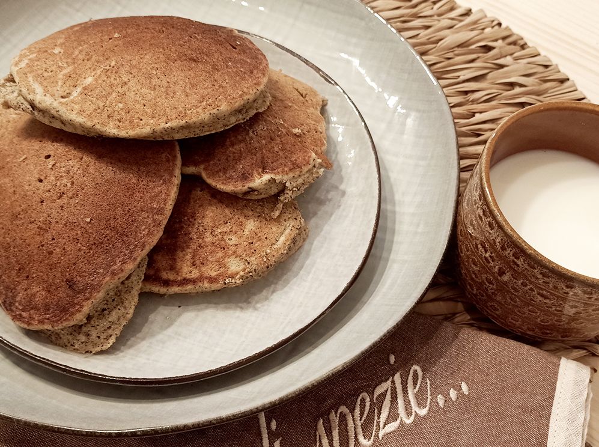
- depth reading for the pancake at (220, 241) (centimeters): 36
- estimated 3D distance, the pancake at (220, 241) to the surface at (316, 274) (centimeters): 5
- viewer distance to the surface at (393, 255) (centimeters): 39
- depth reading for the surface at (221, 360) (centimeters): 34
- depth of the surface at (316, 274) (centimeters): 37
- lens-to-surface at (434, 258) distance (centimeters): 37
